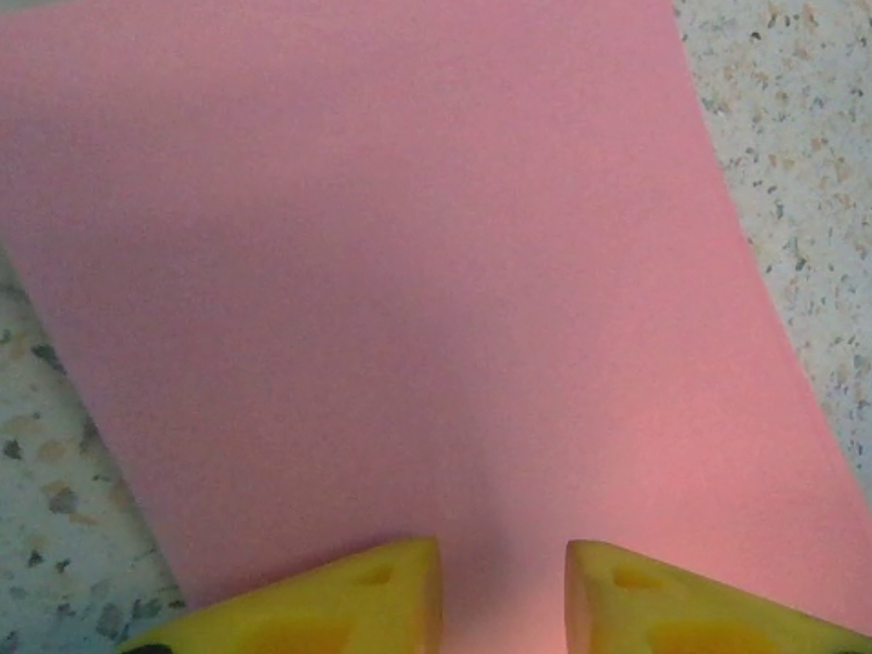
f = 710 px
end effector tip to the pink sheet at pixel [372, 235] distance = 4.7cm
